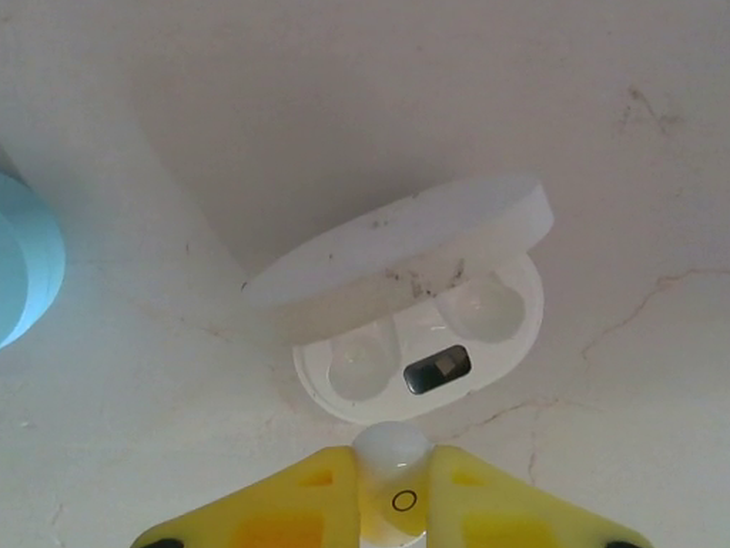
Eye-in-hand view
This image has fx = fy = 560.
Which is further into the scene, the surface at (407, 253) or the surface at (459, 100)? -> The surface at (459, 100) is the more distant one.
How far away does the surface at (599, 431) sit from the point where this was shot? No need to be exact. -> That's 0.16 meters.
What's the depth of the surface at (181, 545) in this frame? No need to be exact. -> Looks like 0.06 meters.
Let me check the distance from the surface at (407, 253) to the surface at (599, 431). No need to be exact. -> I'd say 0.11 meters.
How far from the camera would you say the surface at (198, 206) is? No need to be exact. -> It's about 0.13 meters away.
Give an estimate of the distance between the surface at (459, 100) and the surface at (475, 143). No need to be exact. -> It's about 0.01 meters.
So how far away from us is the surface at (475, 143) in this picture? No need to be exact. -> About 0.13 meters.
